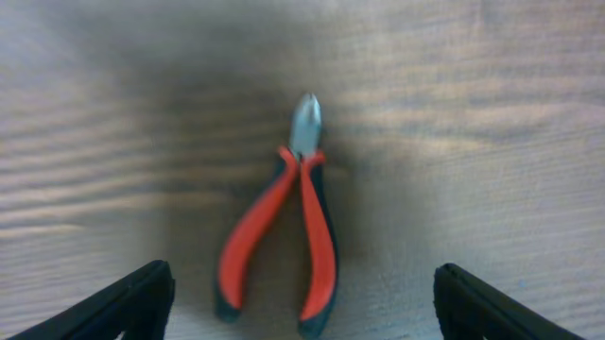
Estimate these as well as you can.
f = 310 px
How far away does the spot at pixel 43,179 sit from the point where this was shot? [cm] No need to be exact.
Its depth is about 16 centimeters.
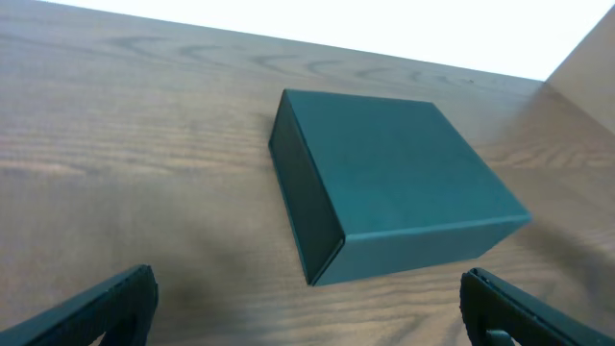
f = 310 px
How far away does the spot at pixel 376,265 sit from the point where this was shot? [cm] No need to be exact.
Its depth is about 27 centimeters.
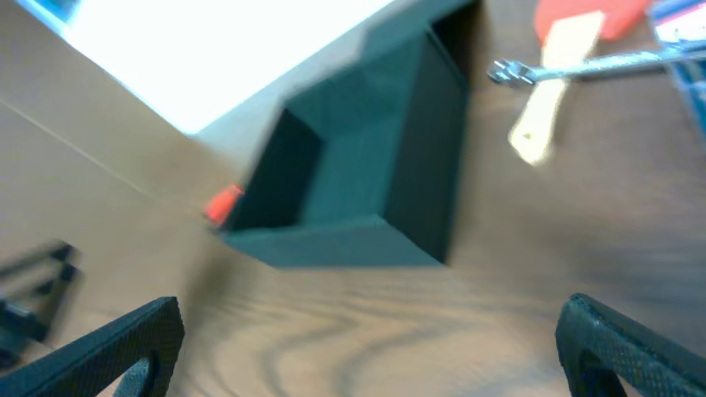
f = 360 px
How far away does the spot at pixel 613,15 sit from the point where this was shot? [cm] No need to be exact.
Its depth is about 26 centimeters.
